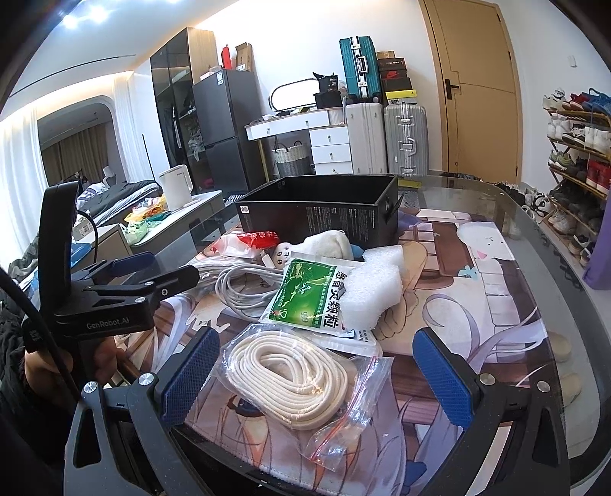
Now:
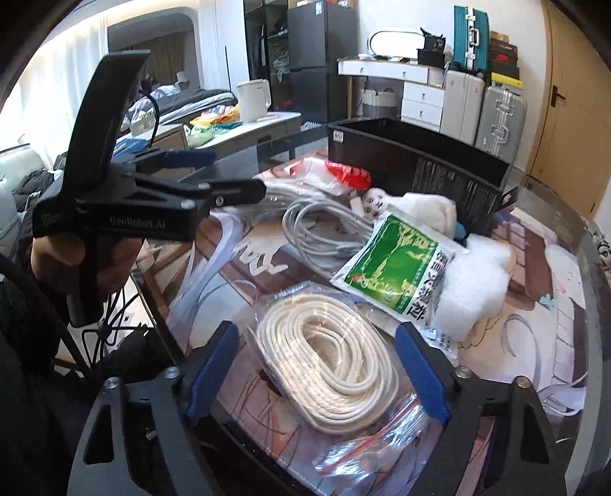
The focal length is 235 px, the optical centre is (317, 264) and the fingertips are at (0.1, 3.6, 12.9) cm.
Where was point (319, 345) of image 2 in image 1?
[274, 367]
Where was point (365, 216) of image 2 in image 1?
[276, 267]
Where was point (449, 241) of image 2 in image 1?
[347, 261]
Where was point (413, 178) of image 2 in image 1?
[308, 223]
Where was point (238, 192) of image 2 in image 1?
[177, 280]
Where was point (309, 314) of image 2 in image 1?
[259, 347]
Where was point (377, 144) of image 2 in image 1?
[275, 207]
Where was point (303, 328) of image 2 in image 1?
[258, 359]
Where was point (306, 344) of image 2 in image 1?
[265, 369]
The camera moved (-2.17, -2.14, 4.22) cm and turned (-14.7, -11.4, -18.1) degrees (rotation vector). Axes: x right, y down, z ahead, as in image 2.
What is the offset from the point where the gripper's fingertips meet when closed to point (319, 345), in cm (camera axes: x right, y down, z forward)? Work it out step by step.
Match in image 1: (274, 367)
Lens distortion: too large to triangulate
Depth ≈ 11.7 cm
Right of the camera ≈ 0.1 cm
Down from the camera ≈ 4.2 cm
Offset = (right, down, depth) - fingertips = (0.1, 4.2, 11.7) - (0.1, 3.6, 12.9) = (0.0, 0.6, -1.2) cm
Between the fingers? yes
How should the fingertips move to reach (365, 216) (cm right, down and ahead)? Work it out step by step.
Match in image 1: (276, 267)
Lens distortion: small
Corrected for the turn = (276, 267) rotated by (14.7, 11.4, 18.1) degrees = (333, 201)
Parallax in x = 333 - 365 = -32 px
Pixels from centre = 333 - 317 = 16 px
Depth = (focal length · move right - pixels from centre · move ahead) / parallax = (235 · (-2.17) - 16 · 4.22) / (-32) = (-509.95 - 67.52) / (-32) = -577.47 / (-32) = 18.0 cm
Right of the camera = (x - centre x) · depth / focal length = (365 - 317) · 18.0 / 235 = 3.7 cm
Down from the camera = (y - centre y) · depth / focal length = (216 - 264) · 18.0 / 235 = -3.7 cm
Offset = (right, down, depth) - fingertips = (3.7, -3.7, 18.0) - (0.1, 3.6, 12.9) = (3.6, -7.3, 5.1) cm
Between the fingers? no
